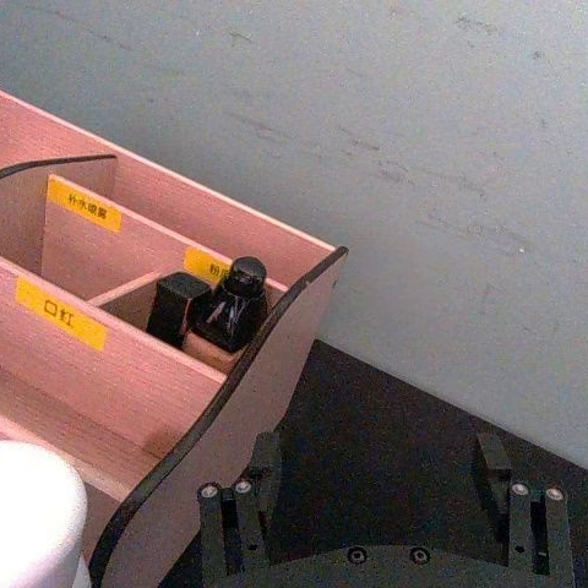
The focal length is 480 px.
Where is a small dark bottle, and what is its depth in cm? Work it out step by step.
Location: (232, 317)
Edges: (216, 345), (262, 264)
Apparent span = sqrt((262 - 216)^2 + (345 - 264)^2) = 93 px
Physical span: about 4.2 cm
Depth = focal length * physical span / apparent span = 480 * 4.2 / 93 = 21.7 cm
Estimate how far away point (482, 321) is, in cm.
41.7
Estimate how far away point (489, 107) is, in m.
0.356
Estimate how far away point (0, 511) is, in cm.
9.0
